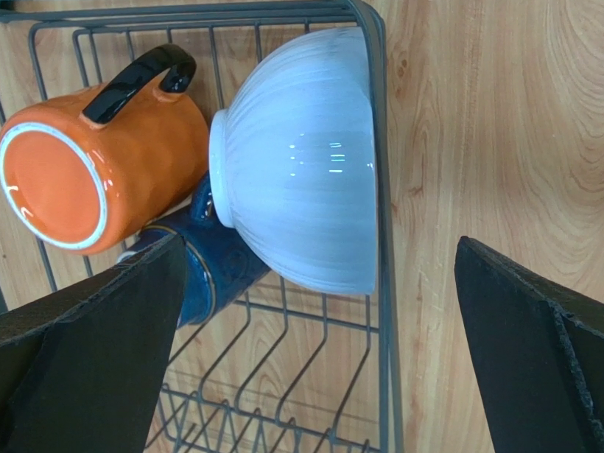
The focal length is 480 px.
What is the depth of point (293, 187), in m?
0.179
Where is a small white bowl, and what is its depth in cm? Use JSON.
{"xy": [300, 177], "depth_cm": 17.7}
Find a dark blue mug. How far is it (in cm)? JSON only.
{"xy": [217, 266], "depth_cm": 26.7}
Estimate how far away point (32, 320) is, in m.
0.082
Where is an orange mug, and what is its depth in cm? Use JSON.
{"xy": [107, 171], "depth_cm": 23.2}
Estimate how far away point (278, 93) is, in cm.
18.0
